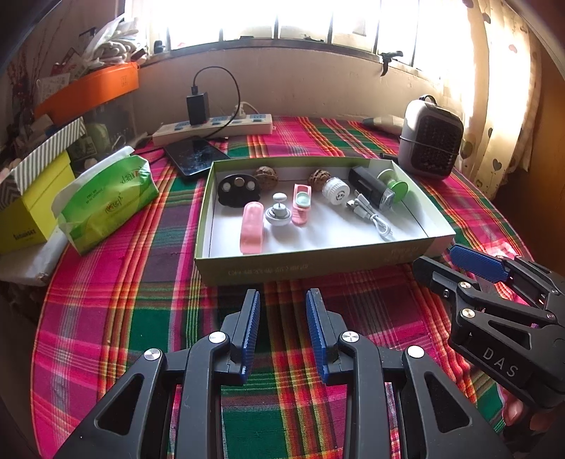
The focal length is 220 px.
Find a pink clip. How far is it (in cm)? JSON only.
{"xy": [251, 222], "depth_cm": 18.0}
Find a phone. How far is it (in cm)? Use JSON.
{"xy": [193, 155], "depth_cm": 30.6}
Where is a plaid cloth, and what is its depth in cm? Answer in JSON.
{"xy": [116, 302], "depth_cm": 14.7}
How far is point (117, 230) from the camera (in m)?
0.203
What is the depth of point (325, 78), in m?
0.454
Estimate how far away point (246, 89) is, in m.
0.457
